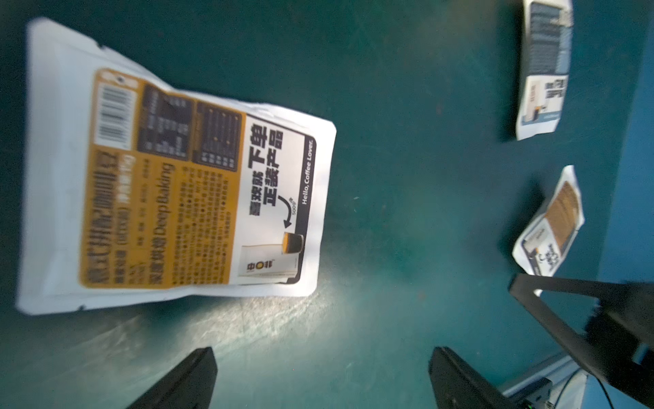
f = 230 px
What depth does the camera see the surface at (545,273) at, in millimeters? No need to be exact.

273 mm.

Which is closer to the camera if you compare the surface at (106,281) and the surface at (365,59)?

The surface at (106,281).

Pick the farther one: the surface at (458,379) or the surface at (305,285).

The surface at (305,285).

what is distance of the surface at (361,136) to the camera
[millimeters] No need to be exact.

149 mm.

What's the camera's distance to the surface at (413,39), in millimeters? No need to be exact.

157 mm.

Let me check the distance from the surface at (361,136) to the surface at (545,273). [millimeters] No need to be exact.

293 mm.

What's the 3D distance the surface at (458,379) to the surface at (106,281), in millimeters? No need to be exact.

140 mm.

